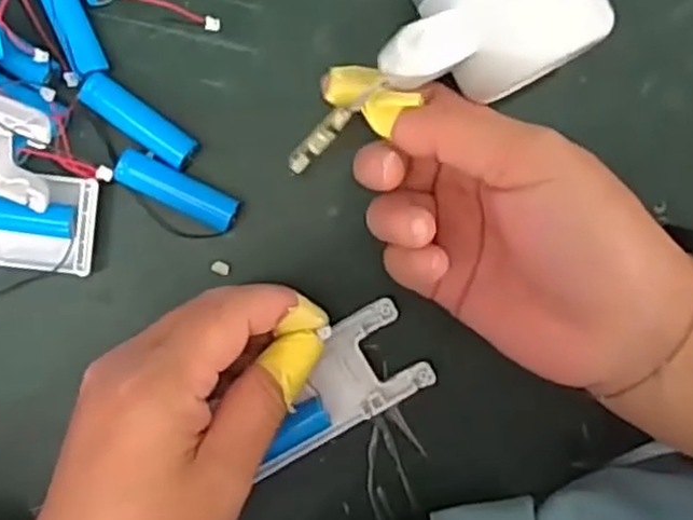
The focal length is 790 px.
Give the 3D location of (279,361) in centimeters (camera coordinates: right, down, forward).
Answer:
(-2.4, 3.7, 28.4)

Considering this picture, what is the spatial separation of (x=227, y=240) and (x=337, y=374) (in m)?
0.072

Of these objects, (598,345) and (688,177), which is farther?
(688,177)

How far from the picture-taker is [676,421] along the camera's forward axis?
259 millimetres

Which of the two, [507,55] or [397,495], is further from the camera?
[397,495]

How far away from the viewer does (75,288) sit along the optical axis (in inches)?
12.93

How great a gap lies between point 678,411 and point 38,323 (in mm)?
248

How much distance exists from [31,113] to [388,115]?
0.433 feet

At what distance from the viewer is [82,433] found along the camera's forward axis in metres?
0.257

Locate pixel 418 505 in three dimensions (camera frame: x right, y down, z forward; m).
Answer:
(0.030, 0.103, 0.332)

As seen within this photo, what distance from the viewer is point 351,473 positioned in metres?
0.332

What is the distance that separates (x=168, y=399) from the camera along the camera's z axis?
0.815ft

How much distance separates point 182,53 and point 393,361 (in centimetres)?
15.5

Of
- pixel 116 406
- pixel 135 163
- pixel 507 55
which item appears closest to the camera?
pixel 116 406

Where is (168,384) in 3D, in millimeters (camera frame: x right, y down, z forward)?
(-57, 40, 248)

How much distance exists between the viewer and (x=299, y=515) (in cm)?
33.4

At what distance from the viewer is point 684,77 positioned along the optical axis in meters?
0.324

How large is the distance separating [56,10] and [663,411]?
26.8 centimetres

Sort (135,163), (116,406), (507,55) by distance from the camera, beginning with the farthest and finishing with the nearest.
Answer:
(135,163) > (507,55) > (116,406)

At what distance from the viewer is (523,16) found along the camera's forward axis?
0.280m

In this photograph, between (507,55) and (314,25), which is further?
(314,25)

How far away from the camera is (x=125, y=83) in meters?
0.324
